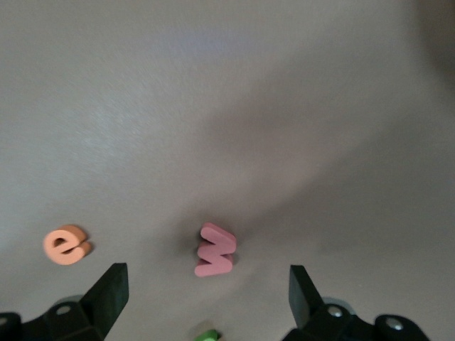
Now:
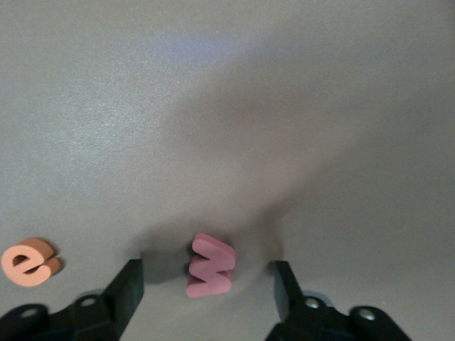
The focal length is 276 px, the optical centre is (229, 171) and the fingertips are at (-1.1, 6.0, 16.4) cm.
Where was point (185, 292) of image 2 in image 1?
[194, 272]
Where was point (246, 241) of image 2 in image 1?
[245, 230]
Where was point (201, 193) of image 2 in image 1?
[209, 189]
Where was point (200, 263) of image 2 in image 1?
[207, 247]
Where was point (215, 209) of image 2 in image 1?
[220, 202]
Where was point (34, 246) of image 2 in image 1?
[71, 231]
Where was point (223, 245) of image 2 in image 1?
[226, 233]
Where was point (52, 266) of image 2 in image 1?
[85, 249]
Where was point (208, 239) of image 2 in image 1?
[214, 227]
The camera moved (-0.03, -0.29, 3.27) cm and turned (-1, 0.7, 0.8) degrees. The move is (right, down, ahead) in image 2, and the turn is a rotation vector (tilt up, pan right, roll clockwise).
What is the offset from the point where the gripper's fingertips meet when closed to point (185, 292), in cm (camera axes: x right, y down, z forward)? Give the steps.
Match in image 1: (194, 272)
Lens distortion: small
Corrected for the turn = (194, 272) rotated by (1, -0.7, -0.8) degrees = (192, 267)
Disparity in y = 267 - 292 = -25 px
Pixels from centre = 267 - 171 = 96 px
Depth = (focal length * move down - pixels from centre * move ahead) / disparity = (276 * (-0.29) - 96 * 3.27) / (-25) = (-80.04 - 313.92) / (-25) = -393.96 / (-25) = 15.8 cm
Right of the camera = (x - centre x) * depth / focal length = (185 - 229) * 15.8 / 276 = -2.5 cm
Down from the camera = (y - centre y) * depth / focal length = (292 - 171) * 15.8 / 276 = 6.9 cm
Offset = (right, down, depth) - fingertips = (-2.5, 6.9, 15.8) - (-1.1, 6.0, 16.4) = (-1.4, 0.9, -0.6) cm
If I closed now, would that point be between the fingertips? yes
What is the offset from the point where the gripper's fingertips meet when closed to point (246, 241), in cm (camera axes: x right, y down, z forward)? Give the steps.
Match in image 1: (245, 230)
Lens distortion: small
Corrected for the turn = (245, 230) rotated by (1, -0.7, -0.8) degrees = (242, 225)
Disparity in y = 225 - 241 = -16 px
Pixels from centre = 225 - 171 = 54 px
Depth = (focal length * move down - pixels from centre * move ahead) / disparity = (276 * (-0.29) - 54 * 3.27) / (-16) = (-80.04 - 176.58) / (-16) = -256.62 / (-16) = 16.0 cm
Right of the camera = (x - centre x) * depth / focal length = (246 - 229) * 16.0 / 276 = 1.0 cm
Down from the camera = (y - centre y) * depth / focal length = (241 - 171) * 16.0 / 276 = 4.1 cm
Offset = (right, down, depth) - fingertips = (1.0, 4.1, 16.0) - (-1.1, 6.0, 16.4) = (2.1, -1.9, -0.4) cm
If I closed now, would that point be between the fingertips? no
